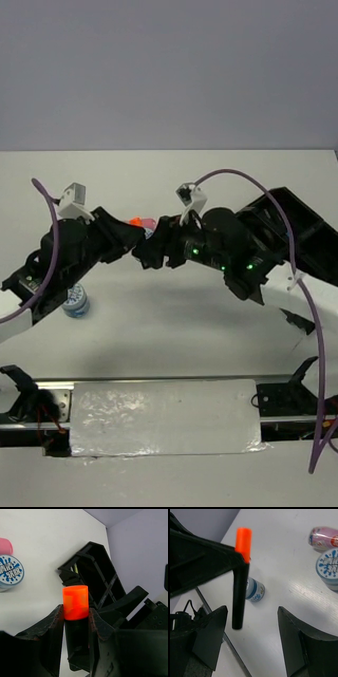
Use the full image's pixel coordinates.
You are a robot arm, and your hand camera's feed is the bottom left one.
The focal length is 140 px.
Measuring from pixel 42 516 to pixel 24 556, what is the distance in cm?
16.8

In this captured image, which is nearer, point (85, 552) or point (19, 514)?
point (19, 514)

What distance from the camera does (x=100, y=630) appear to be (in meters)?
0.081

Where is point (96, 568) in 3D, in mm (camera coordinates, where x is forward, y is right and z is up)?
(498, 43, 89)

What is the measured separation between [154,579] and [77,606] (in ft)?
2.179

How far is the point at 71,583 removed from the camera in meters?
0.444

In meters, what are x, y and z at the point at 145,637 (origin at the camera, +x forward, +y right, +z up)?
(0.033, 0.015, -0.011)

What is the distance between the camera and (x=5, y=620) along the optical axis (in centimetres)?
30.7

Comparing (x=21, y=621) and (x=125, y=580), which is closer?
(x=21, y=621)

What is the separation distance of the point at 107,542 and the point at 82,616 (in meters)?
0.755

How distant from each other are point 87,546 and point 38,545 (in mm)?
208

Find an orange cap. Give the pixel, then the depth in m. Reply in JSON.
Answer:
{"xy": [74, 602], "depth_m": 0.133}

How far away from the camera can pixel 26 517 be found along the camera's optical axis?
39.7 centimetres

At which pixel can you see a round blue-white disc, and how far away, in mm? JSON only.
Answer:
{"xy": [2, 572], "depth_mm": 255}

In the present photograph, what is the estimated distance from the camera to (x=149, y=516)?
695 mm

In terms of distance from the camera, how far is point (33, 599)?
37.0 centimetres

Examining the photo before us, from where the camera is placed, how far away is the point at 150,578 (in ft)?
2.287

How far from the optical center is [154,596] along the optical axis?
687 mm

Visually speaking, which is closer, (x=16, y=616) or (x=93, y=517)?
(x=16, y=616)
